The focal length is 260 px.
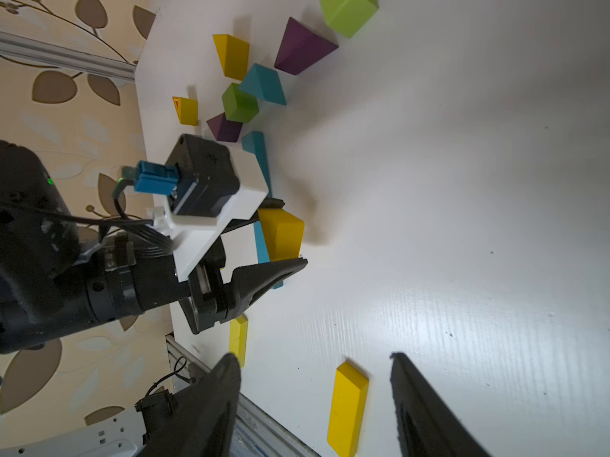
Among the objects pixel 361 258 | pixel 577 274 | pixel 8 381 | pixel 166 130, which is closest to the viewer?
pixel 577 274

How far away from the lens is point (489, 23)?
14.3 cm

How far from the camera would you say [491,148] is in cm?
15.1

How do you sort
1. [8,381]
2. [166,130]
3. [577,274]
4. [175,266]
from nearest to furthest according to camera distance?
[577,274], [175,266], [166,130], [8,381]

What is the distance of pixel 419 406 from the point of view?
0.073 meters

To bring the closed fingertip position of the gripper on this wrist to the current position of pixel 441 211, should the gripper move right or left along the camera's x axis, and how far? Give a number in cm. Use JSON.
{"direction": "right", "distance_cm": 9.2}

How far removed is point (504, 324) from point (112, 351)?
0.871 m

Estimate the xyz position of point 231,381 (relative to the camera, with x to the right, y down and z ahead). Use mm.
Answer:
(-26, 51, 93)

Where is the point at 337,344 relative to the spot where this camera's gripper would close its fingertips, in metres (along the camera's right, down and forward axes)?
(0.032, 0.062, 0.168)

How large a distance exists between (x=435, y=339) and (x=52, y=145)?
87.7 cm

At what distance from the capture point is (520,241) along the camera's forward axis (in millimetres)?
148

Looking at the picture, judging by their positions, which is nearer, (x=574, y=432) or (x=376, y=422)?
(x=574, y=432)

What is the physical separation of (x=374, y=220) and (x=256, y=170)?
4.27 inches

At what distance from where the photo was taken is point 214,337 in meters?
0.492

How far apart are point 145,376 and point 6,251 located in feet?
2.636

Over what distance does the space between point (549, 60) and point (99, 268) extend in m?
0.290

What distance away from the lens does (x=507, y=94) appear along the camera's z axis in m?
0.142

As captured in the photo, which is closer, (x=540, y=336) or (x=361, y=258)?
(x=540, y=336)

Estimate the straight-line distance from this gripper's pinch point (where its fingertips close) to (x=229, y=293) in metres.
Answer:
0.128

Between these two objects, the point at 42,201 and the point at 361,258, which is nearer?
the point at 42,201

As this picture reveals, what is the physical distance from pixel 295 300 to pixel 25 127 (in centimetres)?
76.3

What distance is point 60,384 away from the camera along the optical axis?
2.083 ft

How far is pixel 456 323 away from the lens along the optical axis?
0.590 feet

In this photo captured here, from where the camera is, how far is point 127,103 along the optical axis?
0.727m

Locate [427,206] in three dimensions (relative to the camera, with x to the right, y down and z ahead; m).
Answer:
(0.088, -0.015, 0.182)

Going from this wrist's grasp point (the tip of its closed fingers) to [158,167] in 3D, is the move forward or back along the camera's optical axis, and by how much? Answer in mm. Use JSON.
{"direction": "forward", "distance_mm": 34}

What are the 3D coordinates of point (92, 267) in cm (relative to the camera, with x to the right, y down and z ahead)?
(-14.3, 2.5, 17.6)
